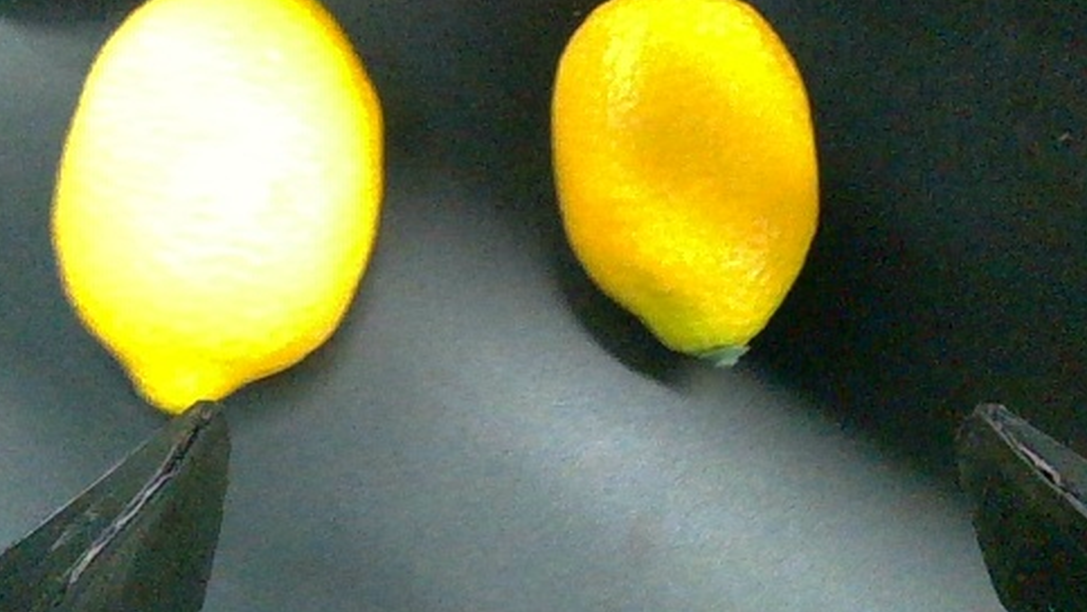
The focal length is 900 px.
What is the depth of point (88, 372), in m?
0.200
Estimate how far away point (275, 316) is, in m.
0.164
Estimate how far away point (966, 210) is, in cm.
22.0
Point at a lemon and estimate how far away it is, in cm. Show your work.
Location: (221, 169)
Endpoints: (122, 23), (313, 347)
Apparent span = √((313 - 122)² + (347 - 23)²) = 376 px
Real span ≈ 7.1 cm
Depth = focal length · real span / apparent span = 900 · 7.1 / 376 = 17.0 cm
